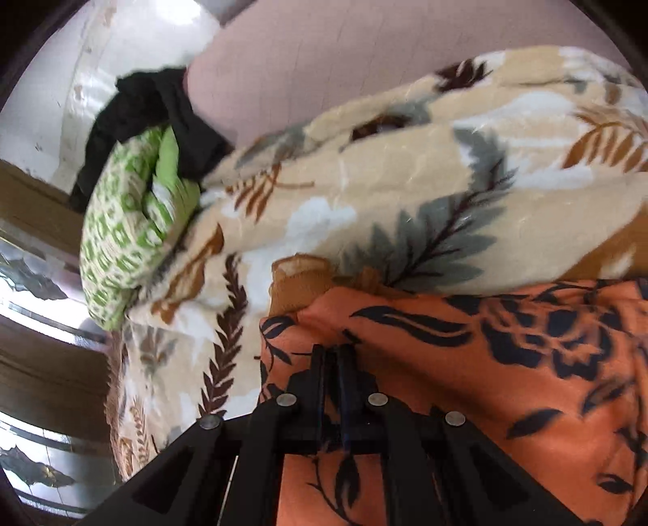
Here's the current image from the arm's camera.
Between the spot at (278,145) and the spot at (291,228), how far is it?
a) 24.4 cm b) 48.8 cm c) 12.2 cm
c
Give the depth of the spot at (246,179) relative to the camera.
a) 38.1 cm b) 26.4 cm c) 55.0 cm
b
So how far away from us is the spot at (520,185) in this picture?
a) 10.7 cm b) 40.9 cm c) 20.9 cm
a
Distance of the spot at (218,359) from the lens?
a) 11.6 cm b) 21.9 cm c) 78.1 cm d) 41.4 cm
b
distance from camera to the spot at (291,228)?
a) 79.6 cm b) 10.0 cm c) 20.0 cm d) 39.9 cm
c
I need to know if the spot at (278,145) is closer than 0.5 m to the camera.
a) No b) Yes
b
